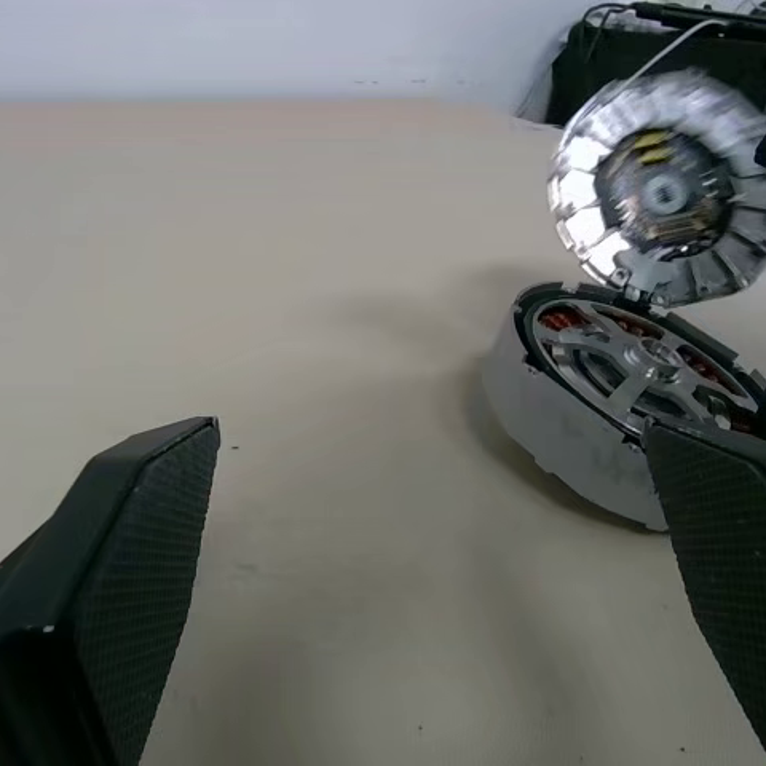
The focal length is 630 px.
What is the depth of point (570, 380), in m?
0.17
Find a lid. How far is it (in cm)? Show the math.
Position in the image: (669, 211)
Edge pixels: (642, 77), (692, 302)
Apparent size = sqrt((692 - 642)^2 + (302 - 77)^2) = 230 px
Physical size: about 7.7 cm
Depth = focal length * physical size / apparent size = 630 * 7.7 / 230 = 21.1 cm
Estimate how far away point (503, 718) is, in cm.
12.4
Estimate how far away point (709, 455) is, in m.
0.08
